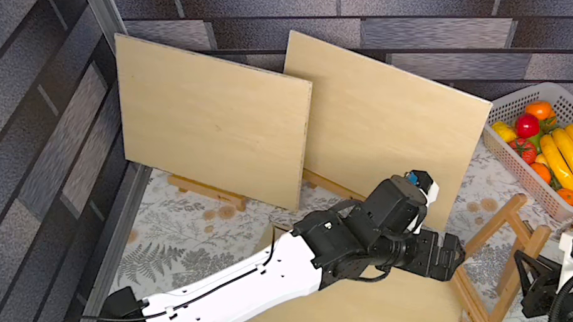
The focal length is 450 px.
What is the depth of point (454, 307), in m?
0.89
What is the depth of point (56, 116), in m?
0.85
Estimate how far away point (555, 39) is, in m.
1.09
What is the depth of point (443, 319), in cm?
89.5
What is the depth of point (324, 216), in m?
0.55
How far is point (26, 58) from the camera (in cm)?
77.0
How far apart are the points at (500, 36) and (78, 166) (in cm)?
97.7
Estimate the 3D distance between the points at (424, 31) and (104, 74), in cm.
73.7
